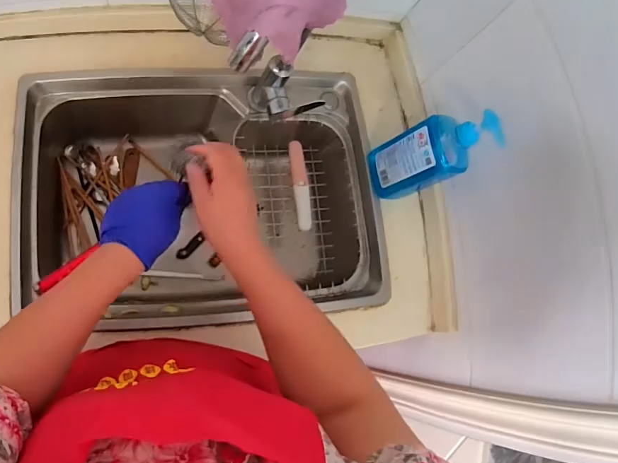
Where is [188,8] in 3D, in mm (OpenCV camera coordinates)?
(-135, -273, 468)

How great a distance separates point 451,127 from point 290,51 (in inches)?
13.57

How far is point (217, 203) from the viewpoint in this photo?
44.5cm

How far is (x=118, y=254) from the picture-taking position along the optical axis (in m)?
0.394

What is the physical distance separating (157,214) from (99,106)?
1.605 feet

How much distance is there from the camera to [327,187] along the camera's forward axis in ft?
2.748

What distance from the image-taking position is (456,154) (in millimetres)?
645

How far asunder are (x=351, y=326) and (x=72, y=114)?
2.204ft

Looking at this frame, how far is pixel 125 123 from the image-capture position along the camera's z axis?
0.804 metres

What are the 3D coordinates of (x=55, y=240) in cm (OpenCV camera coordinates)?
(-45.0, 2.4, 68.8)

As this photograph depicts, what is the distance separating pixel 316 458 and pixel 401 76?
749 mm

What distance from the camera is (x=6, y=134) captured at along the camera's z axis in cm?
55.6

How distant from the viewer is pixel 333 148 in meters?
0.818

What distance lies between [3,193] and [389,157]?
62.9 centimetres

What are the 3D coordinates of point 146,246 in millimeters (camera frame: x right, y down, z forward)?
(-162, 17, 417)

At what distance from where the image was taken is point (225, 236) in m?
0.441

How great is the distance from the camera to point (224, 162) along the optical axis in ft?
1.527
